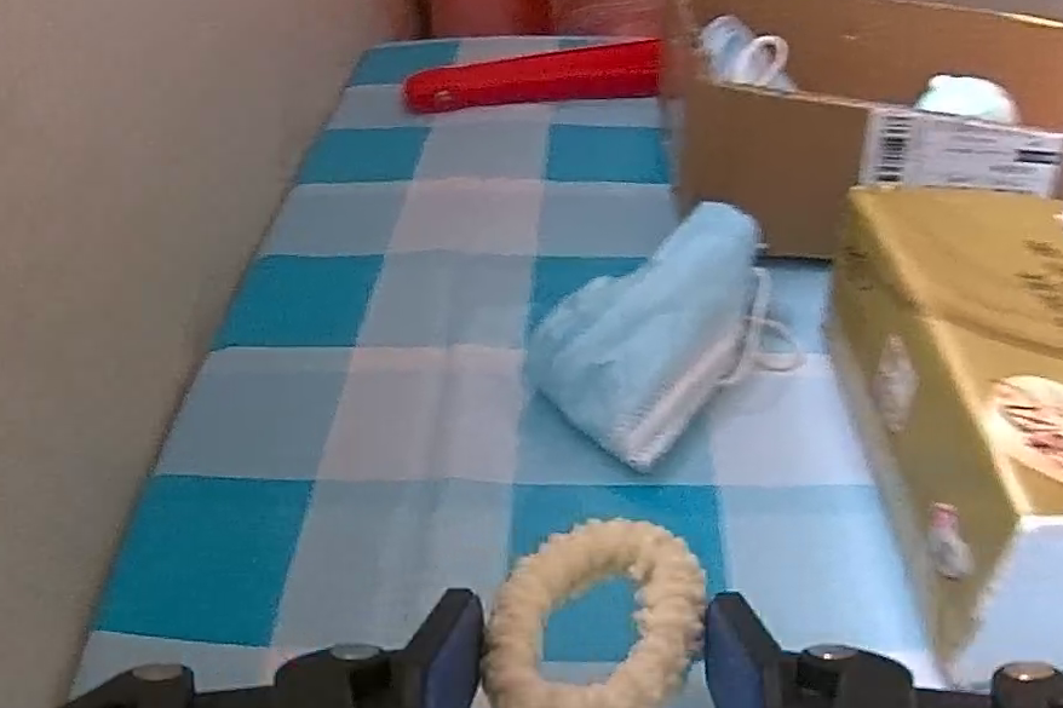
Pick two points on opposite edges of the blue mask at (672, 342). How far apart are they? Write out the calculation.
True span ≈ 4.3 cm
Endpoints: (623, 277), (712, 396)
Span in pixels = √((712 - 623)² + (396 - 277)²) = 149 px
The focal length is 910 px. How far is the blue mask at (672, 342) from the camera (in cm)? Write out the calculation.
Distance = focal length · true span / span in pixels = 910 · 4.3 / 149 = 26.3 cm
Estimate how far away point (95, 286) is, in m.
0.212
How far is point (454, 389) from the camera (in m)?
0.272
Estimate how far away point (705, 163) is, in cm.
29.4
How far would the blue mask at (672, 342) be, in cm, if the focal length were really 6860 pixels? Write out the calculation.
Distance = focal length · true span / span in pixels = 6860 · 4.3 / 149 = 198.0 cm
